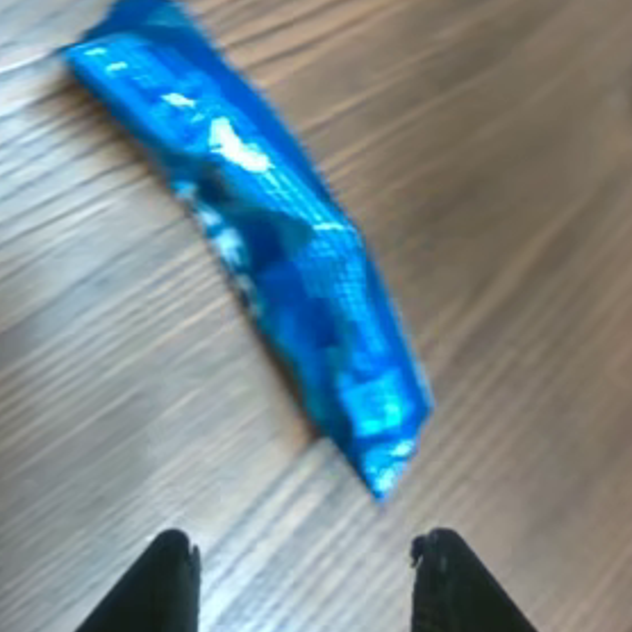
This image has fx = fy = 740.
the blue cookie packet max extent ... 7 in
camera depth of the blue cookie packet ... 9 in
